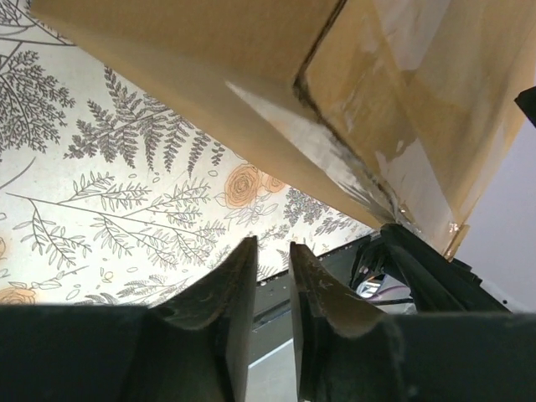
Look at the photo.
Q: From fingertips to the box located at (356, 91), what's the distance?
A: Approx. 8.7 cm.
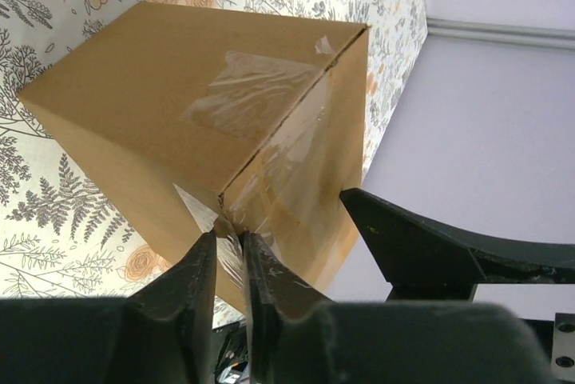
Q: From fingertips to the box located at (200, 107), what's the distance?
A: Approx. 5.8 cm.
